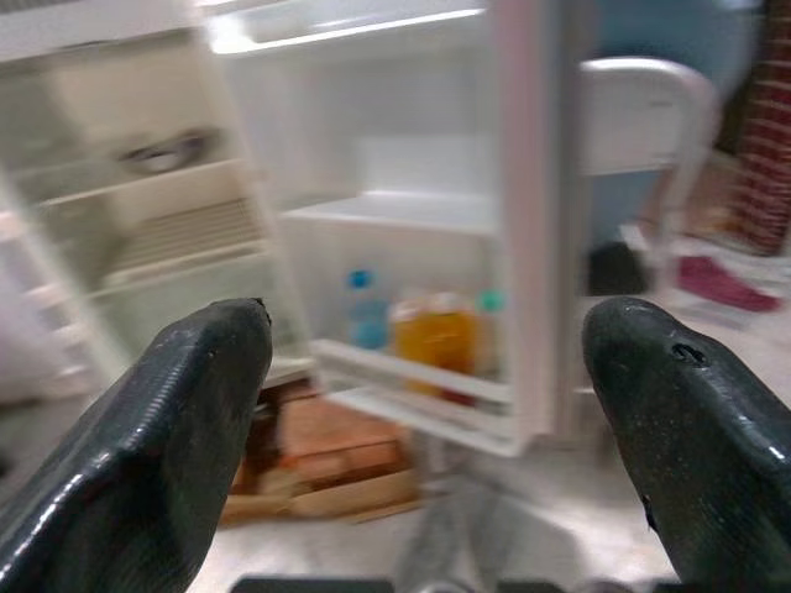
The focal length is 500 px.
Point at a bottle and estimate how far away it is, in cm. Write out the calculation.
Location: (368, 309)
Edges: (350, 309), (386, 309)
Size in the image = 386 - 350 = 36 px
True size ≈ 5.4 cm
Distance = focal length × true size / size in the image = 500 × 5.4 / 36 = 75.0 cm
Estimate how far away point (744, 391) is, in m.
0.064
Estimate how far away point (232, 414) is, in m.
0.080
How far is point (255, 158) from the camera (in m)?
0.646
